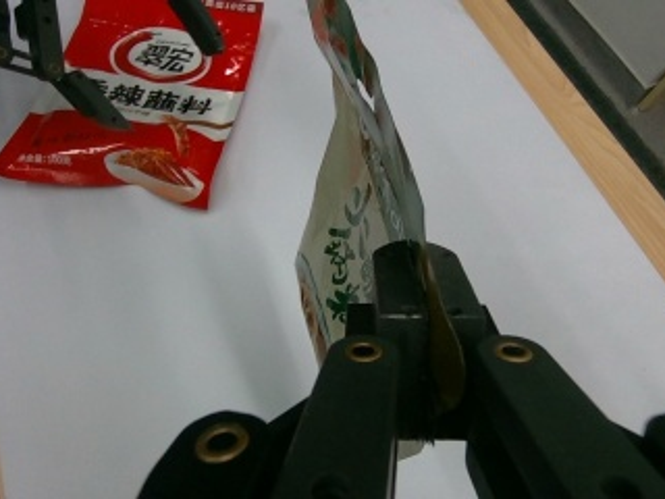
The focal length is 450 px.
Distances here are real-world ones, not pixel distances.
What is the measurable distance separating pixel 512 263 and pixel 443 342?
31.4 centimetres

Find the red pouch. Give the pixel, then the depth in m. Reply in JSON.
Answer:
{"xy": [142, 107], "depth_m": 0.382}

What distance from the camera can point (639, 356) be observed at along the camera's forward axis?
339 millimetres

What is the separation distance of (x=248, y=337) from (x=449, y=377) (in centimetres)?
25.7

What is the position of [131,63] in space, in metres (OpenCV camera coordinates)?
(-0.174, -0.162, 0.408)

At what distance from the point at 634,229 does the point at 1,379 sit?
0.52 m

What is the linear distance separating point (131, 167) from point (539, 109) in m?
0.38

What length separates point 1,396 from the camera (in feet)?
0.95

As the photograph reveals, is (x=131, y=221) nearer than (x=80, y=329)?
No

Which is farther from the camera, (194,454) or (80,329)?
(80,329)

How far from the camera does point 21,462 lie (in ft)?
0.91

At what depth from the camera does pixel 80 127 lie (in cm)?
35.0

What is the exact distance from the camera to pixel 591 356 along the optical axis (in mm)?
335

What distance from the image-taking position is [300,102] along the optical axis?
0.41 metres

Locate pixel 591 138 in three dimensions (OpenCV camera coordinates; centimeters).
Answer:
(27.8, -11.9, 46.1)

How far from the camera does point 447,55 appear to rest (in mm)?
463

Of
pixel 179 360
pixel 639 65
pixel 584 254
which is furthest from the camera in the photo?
pixel 639 65

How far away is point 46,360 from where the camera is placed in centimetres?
30.1
